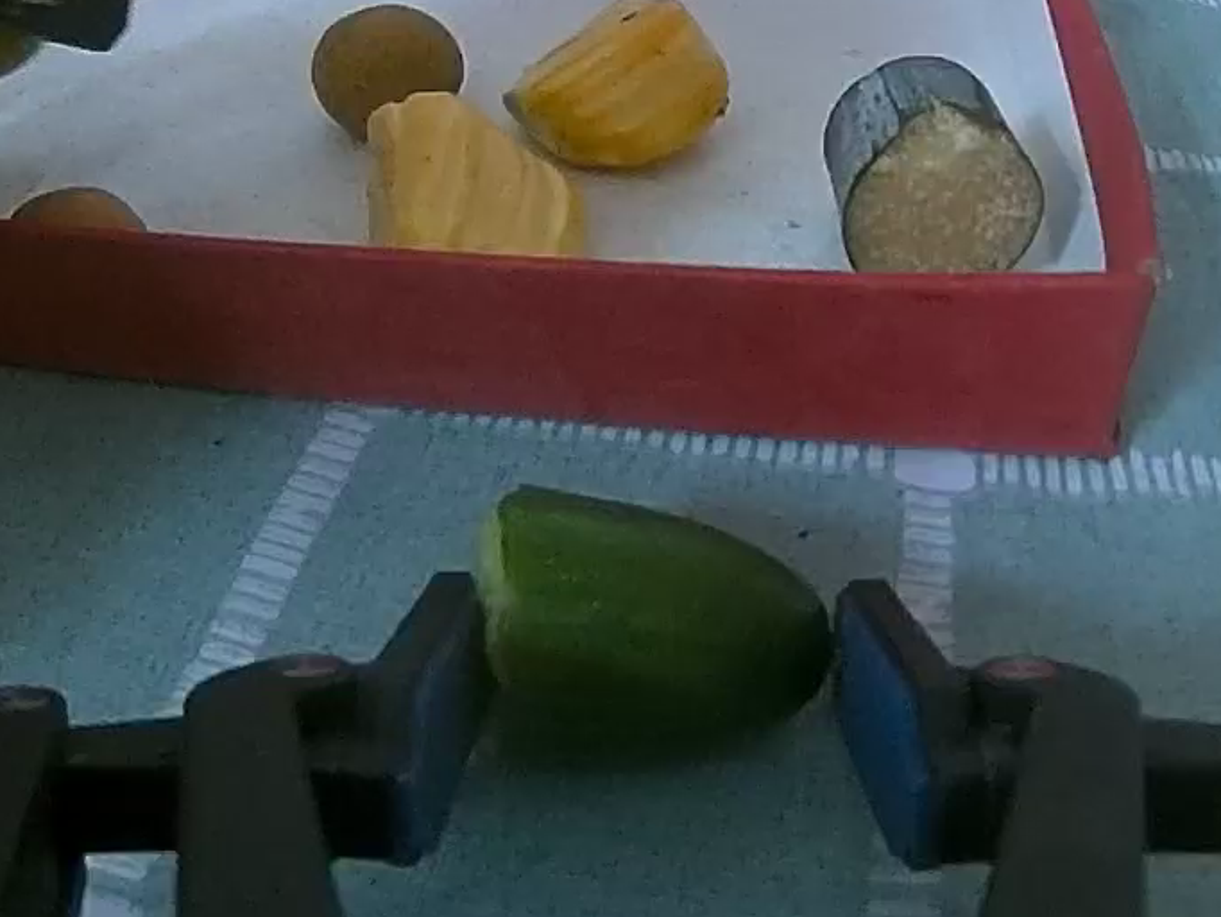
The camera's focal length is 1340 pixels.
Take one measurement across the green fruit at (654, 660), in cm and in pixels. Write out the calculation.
True size ≈ 2.7 cm
Edges: (654, 511), (654, 756)
Apparent size = 756 - 511 = 245 px
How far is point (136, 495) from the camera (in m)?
0.193
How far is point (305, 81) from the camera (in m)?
0.301
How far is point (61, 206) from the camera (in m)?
0.214
